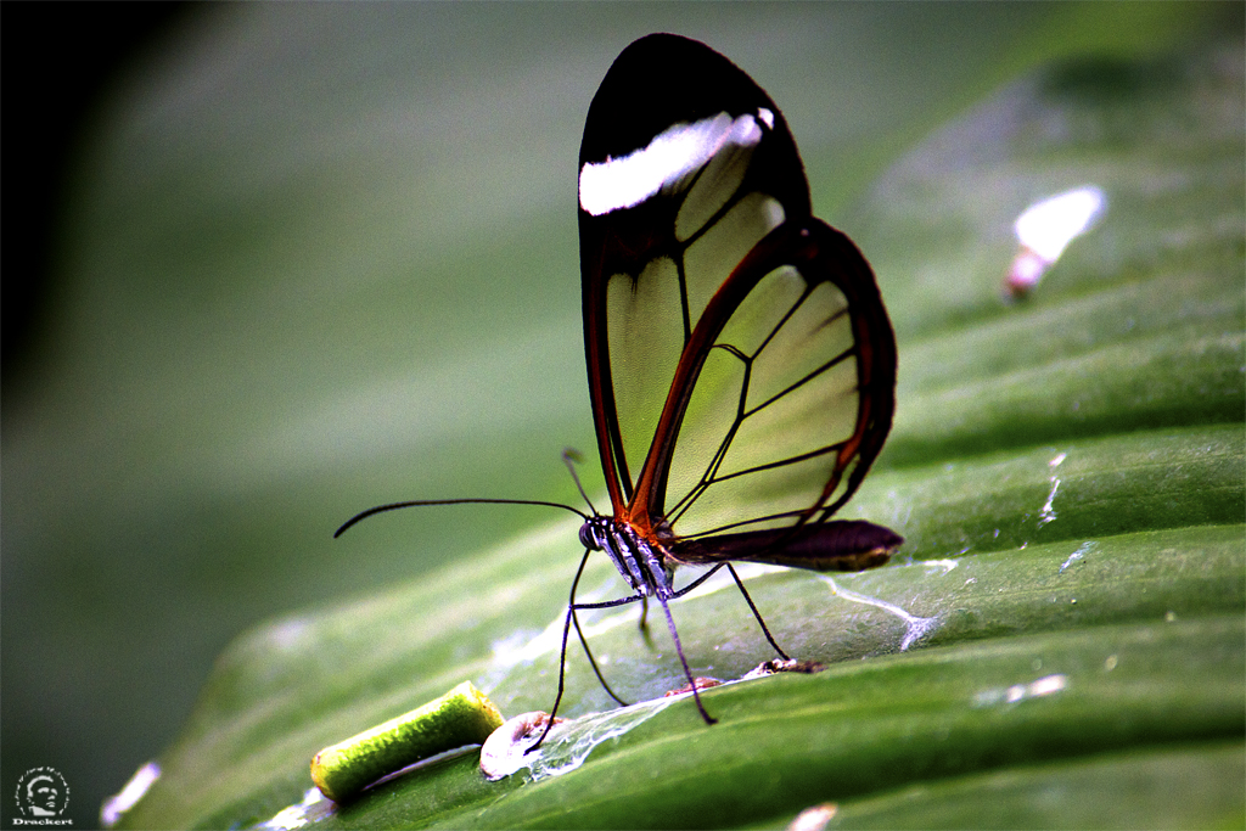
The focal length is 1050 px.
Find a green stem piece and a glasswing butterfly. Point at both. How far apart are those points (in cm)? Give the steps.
Green stem piece: at (404, 741), depth ≈ 5.1 cm
Glasswing butterfly: at (717, 343), depth ≈ 5.6 cm
Difference in the image plane ≈ 2.5 cm
Depth difference = 5.6 − 5.1 = 0.5 cm
Total distance = √(difference in the image plane² + depth difference²) = √(2.5² + 0.5²) = 2.5 cm
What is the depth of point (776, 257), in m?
0.06
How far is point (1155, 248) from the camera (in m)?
0.07
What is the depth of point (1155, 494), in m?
0.05
